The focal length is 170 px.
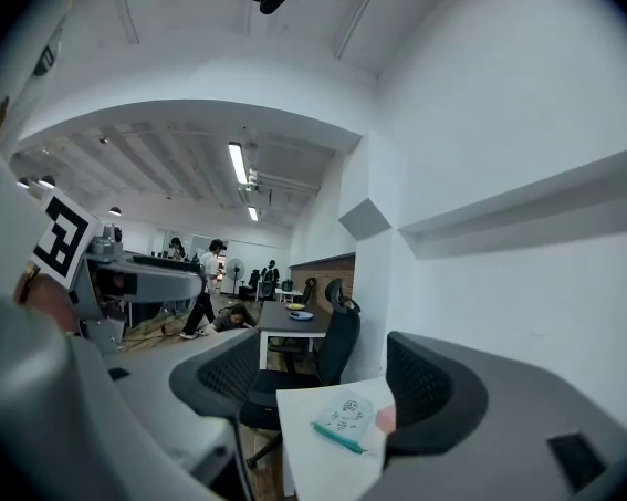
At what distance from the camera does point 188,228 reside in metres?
4.683

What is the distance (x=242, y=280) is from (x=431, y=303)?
4992 mm

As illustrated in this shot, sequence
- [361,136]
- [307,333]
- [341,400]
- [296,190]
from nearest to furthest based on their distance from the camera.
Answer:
[341,400] < [361,136] < [307,333] < [296,190]

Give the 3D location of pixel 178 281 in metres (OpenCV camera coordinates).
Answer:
(-0.121, 0.027, 0.127)

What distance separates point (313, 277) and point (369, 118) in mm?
2652

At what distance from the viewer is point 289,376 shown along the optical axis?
3.407ft

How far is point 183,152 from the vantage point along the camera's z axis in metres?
2.902

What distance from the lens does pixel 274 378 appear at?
0.995 metres

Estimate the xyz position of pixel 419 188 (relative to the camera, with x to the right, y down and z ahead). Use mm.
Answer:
(502, -297, 678)

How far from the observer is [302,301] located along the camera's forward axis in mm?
2922

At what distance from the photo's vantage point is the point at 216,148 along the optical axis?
287.1 centimetres

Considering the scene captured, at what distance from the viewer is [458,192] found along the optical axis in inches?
18.68

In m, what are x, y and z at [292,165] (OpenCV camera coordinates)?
(-0.438, -1.720, 3.149)

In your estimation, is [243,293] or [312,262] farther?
[243,293]

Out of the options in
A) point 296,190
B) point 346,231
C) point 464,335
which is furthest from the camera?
point 296,190

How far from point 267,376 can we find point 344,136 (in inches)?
70.62

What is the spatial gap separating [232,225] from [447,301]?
549.9cm

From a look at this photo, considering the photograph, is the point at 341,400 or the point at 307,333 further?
the point at 307,333

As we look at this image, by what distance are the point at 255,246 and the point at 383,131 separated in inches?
184.66

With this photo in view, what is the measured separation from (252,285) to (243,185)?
281.3 centimetres

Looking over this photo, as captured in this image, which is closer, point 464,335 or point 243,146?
point 464,335

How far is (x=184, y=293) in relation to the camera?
0.129 meters

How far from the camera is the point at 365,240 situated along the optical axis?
3.599 ft
